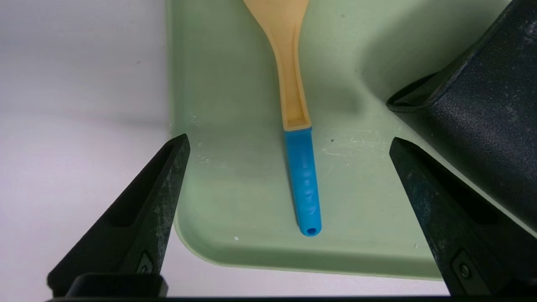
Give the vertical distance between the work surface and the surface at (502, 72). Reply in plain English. The surface at (502, 72) is 39 millimetres above the work surface.
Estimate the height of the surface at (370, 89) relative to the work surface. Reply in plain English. Measured up from the work surface, the surface at (370, 89) is at 0 millimetres.
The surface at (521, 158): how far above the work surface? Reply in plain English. Relative to the work surface, the height of the surface at (521, 158) is 39 millimetres.
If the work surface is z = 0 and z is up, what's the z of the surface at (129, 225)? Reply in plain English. The surface at (129, 225) is 86 millimetres above the work surface.
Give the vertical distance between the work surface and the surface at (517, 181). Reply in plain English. Relative to the work surface, the height of the surface at (517, 181) is 37 millimetres.
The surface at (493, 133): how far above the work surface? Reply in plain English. The surface at (493, 133) is 40 millimetres above the work surface.
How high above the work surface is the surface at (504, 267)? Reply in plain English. Relative to the work surface, the height of the surface at (504, 267) is 101 millimetres.
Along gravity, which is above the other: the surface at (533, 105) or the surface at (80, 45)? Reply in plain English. Of the surface at (533, 105) and the surface at (80, 45), the surface at (533, 105) is higher.
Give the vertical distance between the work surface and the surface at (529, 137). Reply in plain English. Relative to the work surface, the height of the surface at (529, 137) is 40 millimetres.
